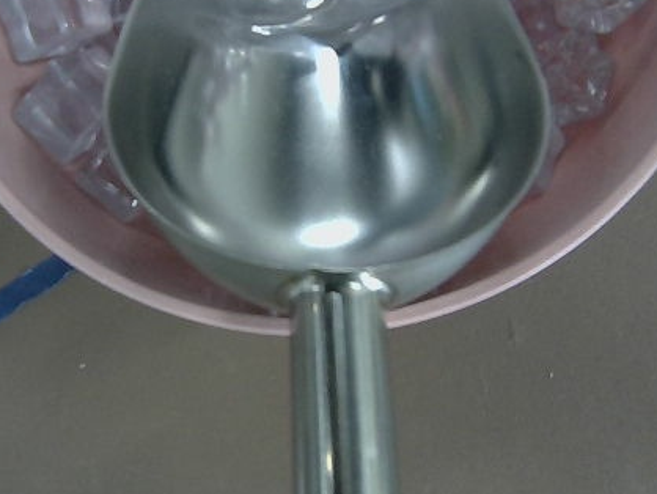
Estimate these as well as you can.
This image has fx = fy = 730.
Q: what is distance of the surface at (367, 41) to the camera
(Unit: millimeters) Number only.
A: 159
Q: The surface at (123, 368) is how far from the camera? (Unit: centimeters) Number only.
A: 25.9
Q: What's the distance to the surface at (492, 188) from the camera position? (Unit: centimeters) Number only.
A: 14.1
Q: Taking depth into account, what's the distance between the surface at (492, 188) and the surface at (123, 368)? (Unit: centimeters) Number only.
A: 16.7
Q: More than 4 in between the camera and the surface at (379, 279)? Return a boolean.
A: true
